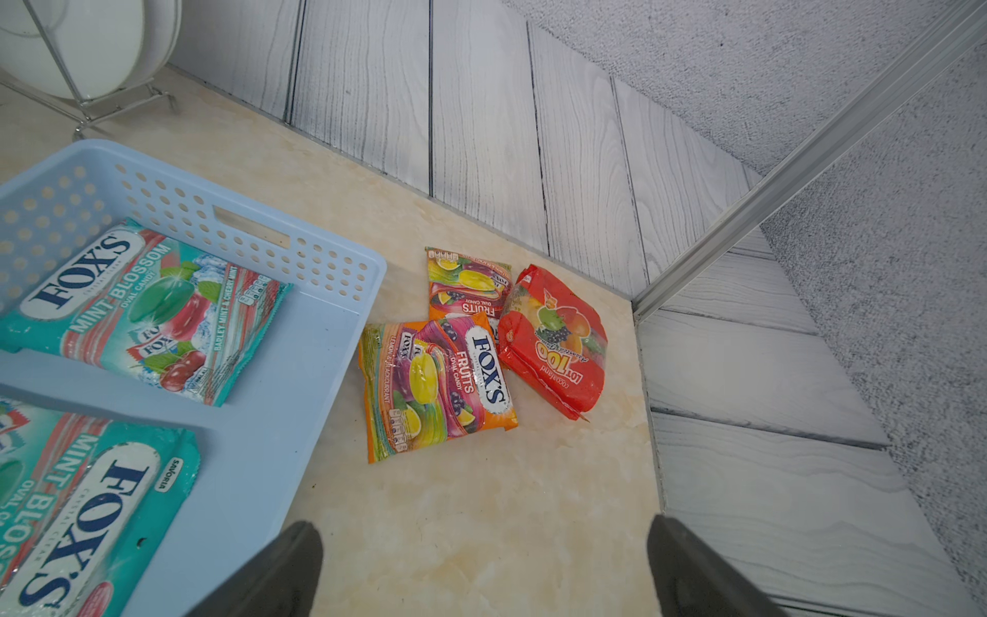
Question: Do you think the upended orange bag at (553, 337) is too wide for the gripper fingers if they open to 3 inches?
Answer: yes

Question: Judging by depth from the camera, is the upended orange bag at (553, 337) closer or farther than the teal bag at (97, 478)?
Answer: farther

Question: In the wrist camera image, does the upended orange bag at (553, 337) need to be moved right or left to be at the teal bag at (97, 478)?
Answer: left

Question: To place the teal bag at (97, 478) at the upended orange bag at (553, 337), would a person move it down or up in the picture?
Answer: up

